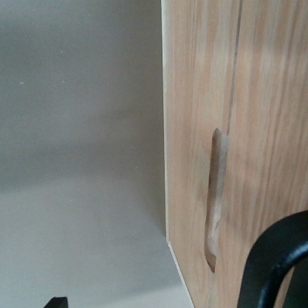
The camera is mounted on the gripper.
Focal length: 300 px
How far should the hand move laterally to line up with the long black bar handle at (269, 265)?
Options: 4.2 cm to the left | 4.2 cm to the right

4.2 cm to the right

